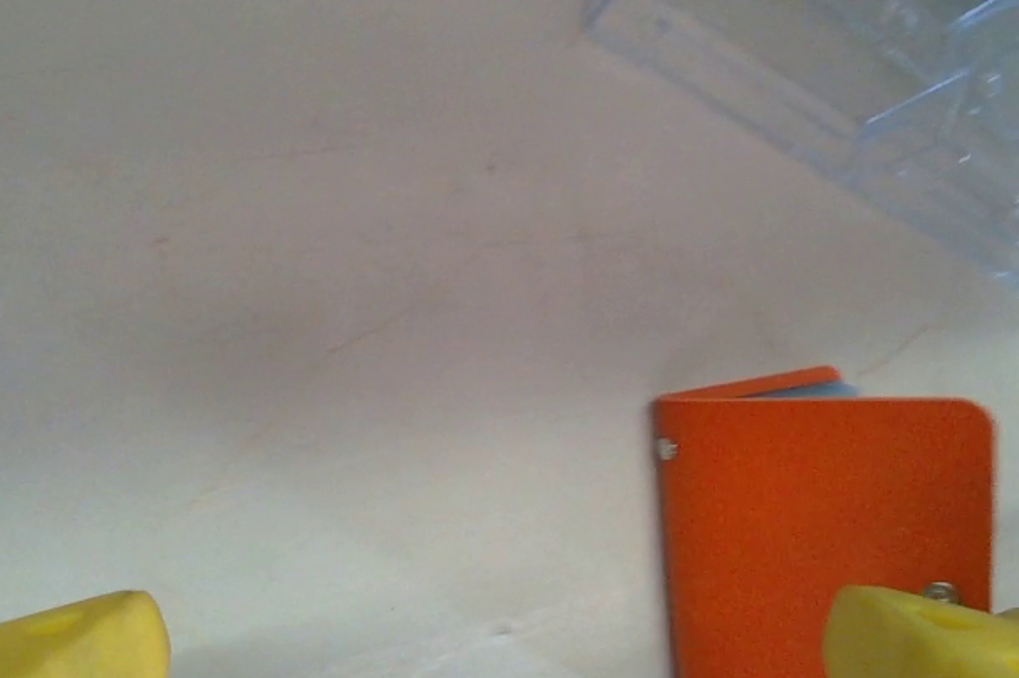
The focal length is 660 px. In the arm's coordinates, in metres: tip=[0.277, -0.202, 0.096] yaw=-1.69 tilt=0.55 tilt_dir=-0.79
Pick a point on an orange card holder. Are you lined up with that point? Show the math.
Orange card holder: at (801, 495)
Where the gripper would land: (384, 510)
Gap right in the picture ≈ 0.103 m
Gap up in the picture ≈ 0.000 m
Picture right, in the arm's axes = (cos(yaw), sin(yaw)) = (cos(-1.69), sin(-1.69)) = (-0.119, -0.993)
Picture up, in the arm's axes = (-sin(yaw), cos(yaw)) = (0.993, -0.119)
Move = gap right * picture right + gap up * picture up = 0.103 * (-0.119, -0.993) + 0.000 * (0.993, -0.119) = (-0.012, -0.102) m
Target = tip + move = (0.277, -0.202) + (-0.012, -0.102) = (0.265, -0.304) m
Length of the move = sqrt((-0.012)^2 + (-0.102)^2) = 0.103 m
Lined up (within 0.02 m)? 0.103 >= 0.02, so no
